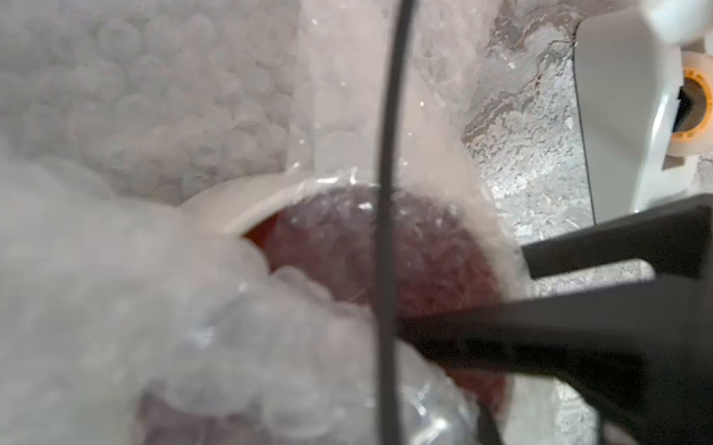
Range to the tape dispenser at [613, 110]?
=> 21.2 cm
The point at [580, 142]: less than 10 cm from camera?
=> no
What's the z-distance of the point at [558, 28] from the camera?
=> 22.4 cm
